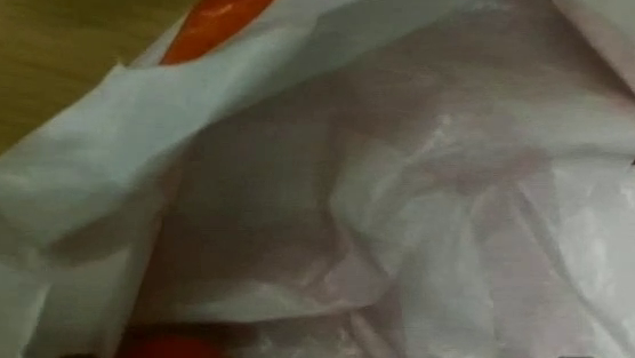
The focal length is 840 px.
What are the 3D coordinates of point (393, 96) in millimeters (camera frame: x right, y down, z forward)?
(17, -19, 211)

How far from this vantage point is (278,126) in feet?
0.71

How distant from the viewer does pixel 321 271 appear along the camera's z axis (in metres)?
0.21

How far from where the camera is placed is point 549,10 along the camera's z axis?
0.21 metres

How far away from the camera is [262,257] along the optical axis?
0.22 meters

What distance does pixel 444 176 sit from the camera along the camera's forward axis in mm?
212

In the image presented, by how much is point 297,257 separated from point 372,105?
0.136ft

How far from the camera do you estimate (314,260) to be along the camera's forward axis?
8.43 inches

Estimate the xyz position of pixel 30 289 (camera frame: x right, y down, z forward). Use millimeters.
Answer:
(-59, 22, 164)

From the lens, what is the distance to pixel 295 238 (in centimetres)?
21.5

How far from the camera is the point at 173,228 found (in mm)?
217

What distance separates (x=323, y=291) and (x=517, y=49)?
7.3 centimetres

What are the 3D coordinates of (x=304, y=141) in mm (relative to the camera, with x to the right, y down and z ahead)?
(-4, -9, 215)

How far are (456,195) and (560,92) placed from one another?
3.2 cm

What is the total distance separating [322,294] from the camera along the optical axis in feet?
0.70

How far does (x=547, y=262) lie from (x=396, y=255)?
3.5 centimetres

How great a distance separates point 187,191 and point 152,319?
0.115ft
